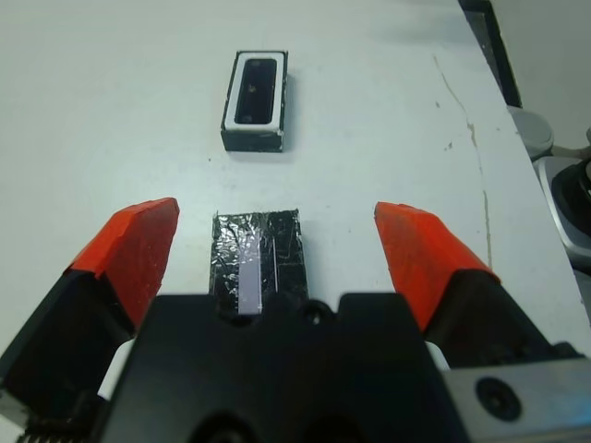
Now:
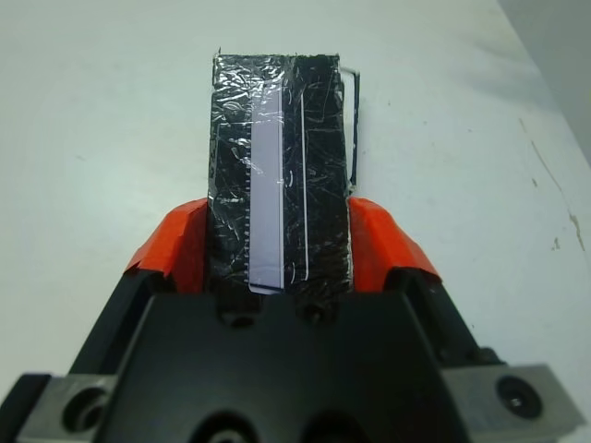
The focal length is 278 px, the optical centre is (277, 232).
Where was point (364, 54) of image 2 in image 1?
[297, 34]
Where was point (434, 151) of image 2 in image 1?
[353, 100]
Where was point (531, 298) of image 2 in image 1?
[421, 187]
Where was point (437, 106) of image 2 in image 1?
[358, 63]
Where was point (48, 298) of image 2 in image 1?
hidden
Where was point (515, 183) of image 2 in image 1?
[420, 109]
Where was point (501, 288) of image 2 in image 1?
[398, 185]
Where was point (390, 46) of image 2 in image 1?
[320, 21]
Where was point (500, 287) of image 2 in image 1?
[396, 184]
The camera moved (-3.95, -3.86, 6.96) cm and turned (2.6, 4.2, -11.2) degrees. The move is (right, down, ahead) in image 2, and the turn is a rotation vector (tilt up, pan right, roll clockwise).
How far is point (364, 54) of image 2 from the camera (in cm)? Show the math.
Same point in image 1: (297, 34)
Lens distortion: small
Corrected for the turn = (297, 34) rotated by (-2.6, -4.2, 11.2) degrees = (312, 59)
Disparity in x = 312 - 364 = -52 px
Pixels from centre = 312 - 277 = 35 px
Depth = (focal length * move right - pixels from centre * move ahead) / disparity = (278 * (-3.95) - 35 * 6.96) / (-52) = (-1098.1 - 243.6) / (-52) = -1341.7 / (-52) = 25.8 cm
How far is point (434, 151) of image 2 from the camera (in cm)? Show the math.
Same point in image 1: (353, 100)
Lens distortion: small
Corrected for the turn = (353, 100) rotated by (-2.6, -4.2, 11.2) degrees = (352, 132)
Disparity in x = 352 - 434 = -82 px
Pixels from centre = 352 - 277 = 75 px
Depth = (focal length * move right - pixels from centre * move ahead) / disparity = (278 * (-3.95) - 75 * 6.96) / (-82) = (-1098.1 - 522) / (-82) = -1620.1 / (-82) = 19.8 cm
